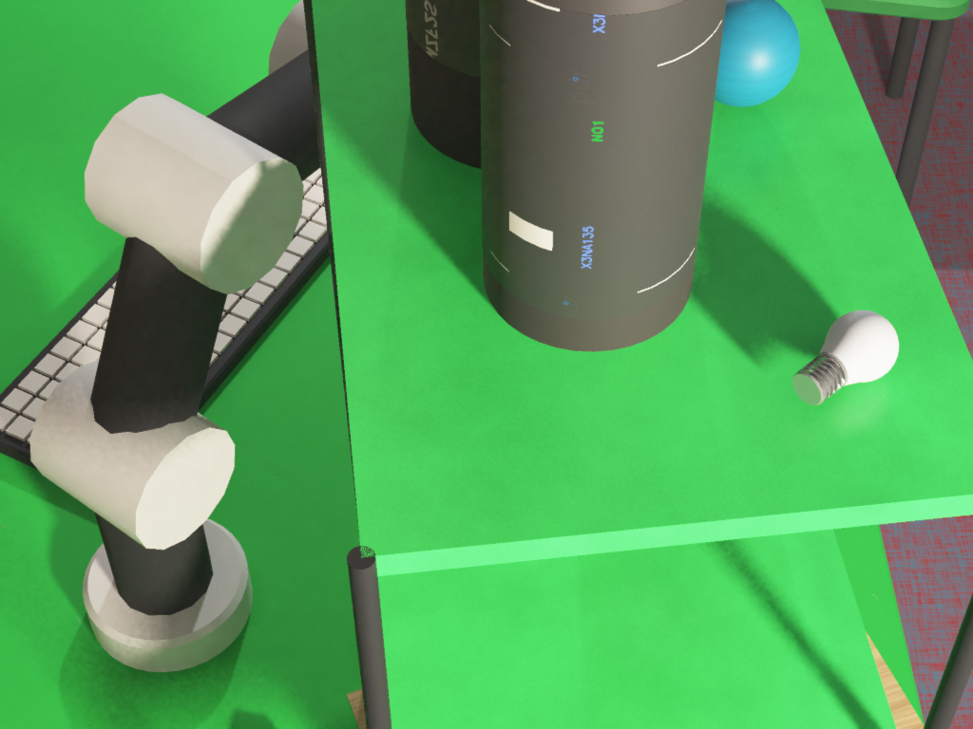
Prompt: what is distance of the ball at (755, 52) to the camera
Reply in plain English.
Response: Maybe 580 mm.

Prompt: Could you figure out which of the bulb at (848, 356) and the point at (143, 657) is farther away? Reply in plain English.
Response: The farther one is the point at (143, 657).

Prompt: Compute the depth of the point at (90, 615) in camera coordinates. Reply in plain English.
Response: The depth is 1079 mm.

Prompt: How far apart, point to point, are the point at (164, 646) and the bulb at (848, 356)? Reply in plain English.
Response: It comes to 662 mm.

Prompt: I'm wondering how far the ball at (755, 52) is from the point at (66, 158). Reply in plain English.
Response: 949 mm

